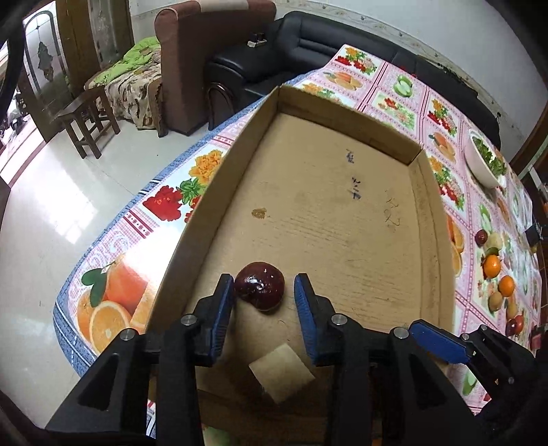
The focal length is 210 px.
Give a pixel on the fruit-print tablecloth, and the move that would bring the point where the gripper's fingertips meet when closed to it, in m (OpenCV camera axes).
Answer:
(113,274), offset (-0.115, 0.004, -0.001)

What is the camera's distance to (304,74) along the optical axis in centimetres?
32.8

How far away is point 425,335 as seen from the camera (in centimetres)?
10.0

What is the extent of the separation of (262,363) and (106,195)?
143.3cm

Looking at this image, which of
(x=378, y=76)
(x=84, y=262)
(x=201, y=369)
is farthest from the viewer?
(x=378, y=76)

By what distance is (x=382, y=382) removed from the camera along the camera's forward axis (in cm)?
5.5

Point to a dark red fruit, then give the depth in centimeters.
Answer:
[260, 290], 11.7 centimeters

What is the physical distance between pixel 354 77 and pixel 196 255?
47.0cm

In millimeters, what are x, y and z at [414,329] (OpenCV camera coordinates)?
(110, 76, 110)

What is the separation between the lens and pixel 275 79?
1.057m

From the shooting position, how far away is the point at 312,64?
3.449 feet

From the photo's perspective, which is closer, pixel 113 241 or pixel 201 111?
pixel 113 241

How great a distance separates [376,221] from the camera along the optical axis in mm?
178

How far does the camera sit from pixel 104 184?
1116 millimetres

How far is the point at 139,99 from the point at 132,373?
166.9 centimetres

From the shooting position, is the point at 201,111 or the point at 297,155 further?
the point at 201,111

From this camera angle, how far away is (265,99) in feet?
0.624

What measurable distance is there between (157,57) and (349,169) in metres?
2.083

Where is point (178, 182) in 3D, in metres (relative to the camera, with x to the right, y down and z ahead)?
(-0.077, -0.039, 0.179)
